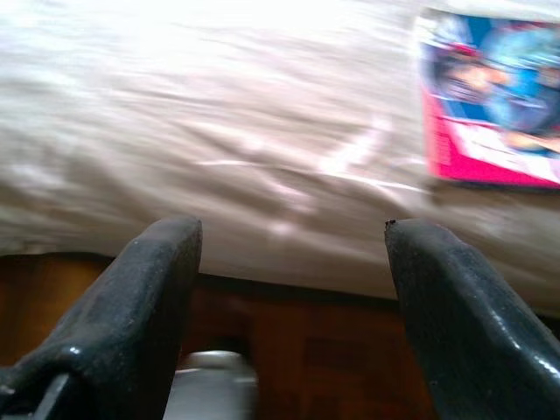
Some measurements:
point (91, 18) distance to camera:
28.9 cm
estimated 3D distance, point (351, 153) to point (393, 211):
6.8 cm
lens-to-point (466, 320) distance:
6.3 cm
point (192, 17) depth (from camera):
30.4 cm
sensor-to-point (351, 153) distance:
30.4 cm
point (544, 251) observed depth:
32.9 cm
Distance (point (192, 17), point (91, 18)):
8.2 cm
